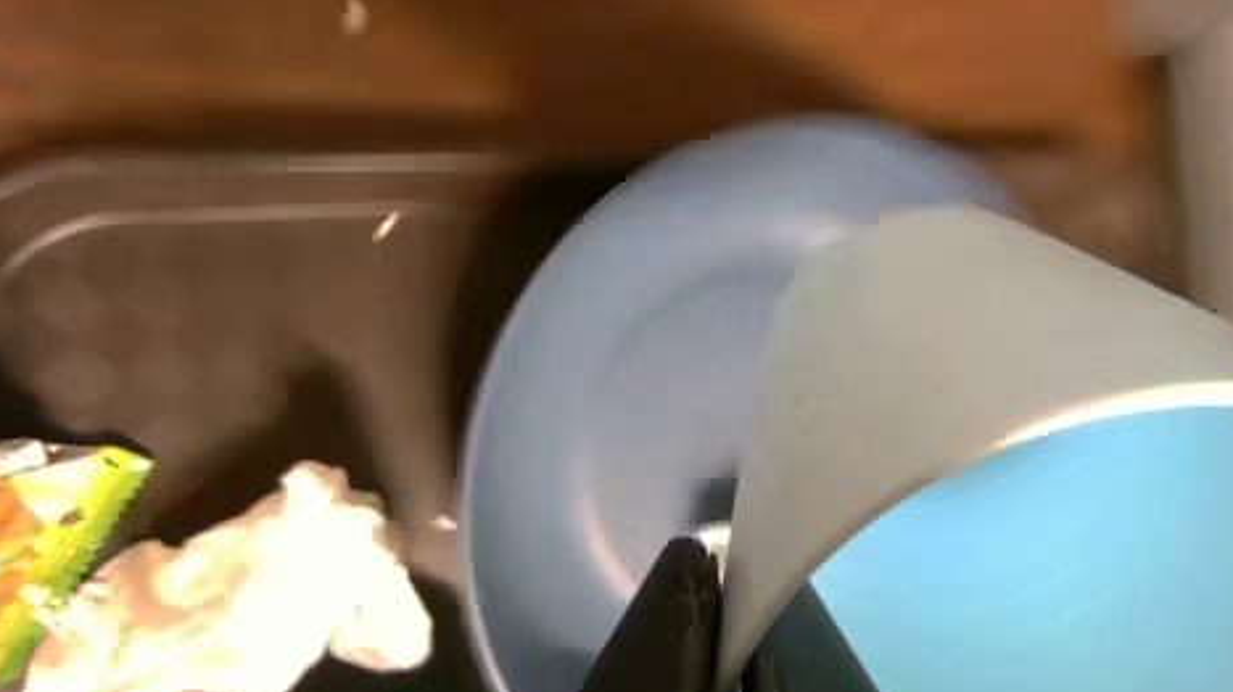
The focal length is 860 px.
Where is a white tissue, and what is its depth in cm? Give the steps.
Position in the image: (201, 622)
Endpoints: (26, 680), (400, 549)
Apparent size = √((400 − 26)² + (680 − 549)²) = 396 px
Real size ≈ 8.5 cm
Depth = focal length × real size ÷ apparent size = 860 × 8.5 ÷ 396 = 18.5 cm
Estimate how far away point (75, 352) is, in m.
0.205
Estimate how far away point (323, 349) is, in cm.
22.9
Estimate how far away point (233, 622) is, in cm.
18.7
